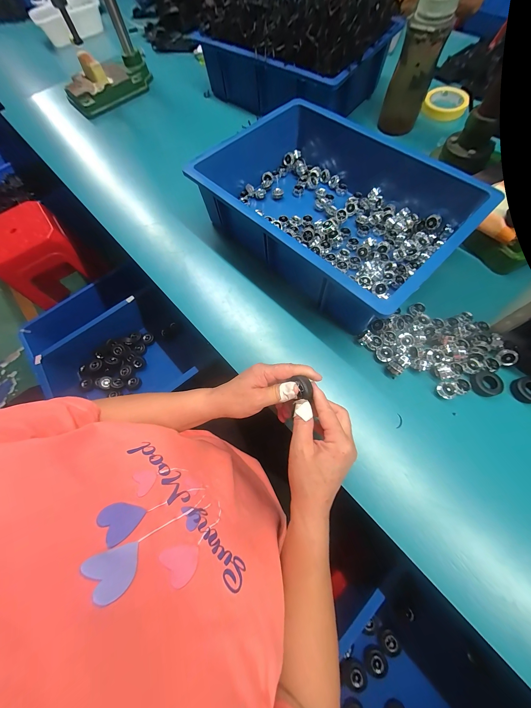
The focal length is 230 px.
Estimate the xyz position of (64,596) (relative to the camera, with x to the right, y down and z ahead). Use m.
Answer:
(-0.109, 0.132, 0.127)

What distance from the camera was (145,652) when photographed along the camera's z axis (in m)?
0.128

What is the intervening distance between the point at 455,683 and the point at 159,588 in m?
0.686

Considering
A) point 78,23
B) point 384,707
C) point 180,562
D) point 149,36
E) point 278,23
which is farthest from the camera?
point 78,23

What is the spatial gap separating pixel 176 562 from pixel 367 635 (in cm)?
56.9

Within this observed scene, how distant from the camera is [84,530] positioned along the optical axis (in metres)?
0.154

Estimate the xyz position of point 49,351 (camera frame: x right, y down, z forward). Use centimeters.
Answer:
(-58.6, -0.6, 63.6)

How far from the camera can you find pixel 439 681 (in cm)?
44.8

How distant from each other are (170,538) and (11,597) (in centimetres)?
8.7

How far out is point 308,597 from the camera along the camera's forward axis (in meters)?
0.239

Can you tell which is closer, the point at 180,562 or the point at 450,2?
the point at 180,562

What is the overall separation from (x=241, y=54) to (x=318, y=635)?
1164mm

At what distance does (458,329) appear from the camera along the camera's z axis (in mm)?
384

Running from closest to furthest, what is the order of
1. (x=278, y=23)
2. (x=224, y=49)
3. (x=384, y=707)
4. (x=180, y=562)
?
(x=180, y=562) → (x=384, y=707) → (x=278, y=23) → (x=224, y=49)

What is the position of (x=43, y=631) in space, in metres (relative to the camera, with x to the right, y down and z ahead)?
(-0.108, 0.136, 0.114)

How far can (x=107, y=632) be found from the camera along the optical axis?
0.411ft

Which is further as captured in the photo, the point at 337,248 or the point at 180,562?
the point at 337,248

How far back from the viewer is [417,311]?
1.374 ft

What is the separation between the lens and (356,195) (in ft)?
1.711

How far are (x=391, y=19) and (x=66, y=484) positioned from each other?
1.173 meters

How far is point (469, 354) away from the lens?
379 millimetres

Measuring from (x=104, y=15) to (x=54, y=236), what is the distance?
130.4cm
